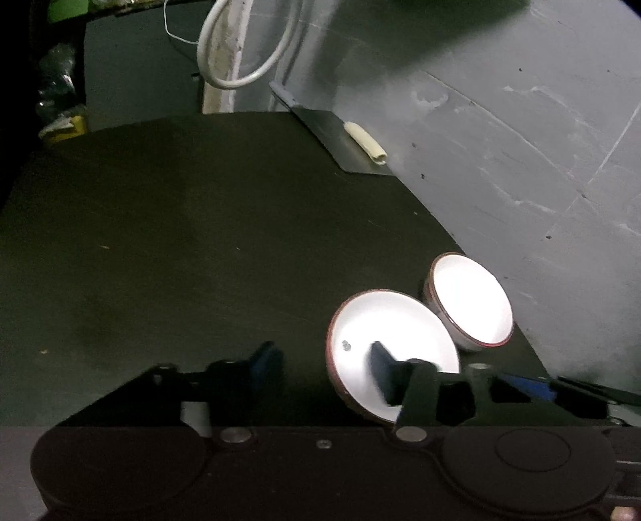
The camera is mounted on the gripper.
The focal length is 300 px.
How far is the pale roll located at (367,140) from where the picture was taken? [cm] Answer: 38.1 cm
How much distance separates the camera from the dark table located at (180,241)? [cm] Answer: 22.1 cm
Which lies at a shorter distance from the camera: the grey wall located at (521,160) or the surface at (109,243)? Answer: The surface at (109,243)
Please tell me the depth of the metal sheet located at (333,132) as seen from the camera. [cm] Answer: 39.6 cm
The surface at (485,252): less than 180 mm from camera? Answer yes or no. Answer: No
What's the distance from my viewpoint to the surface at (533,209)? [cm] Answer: 23.6 cm
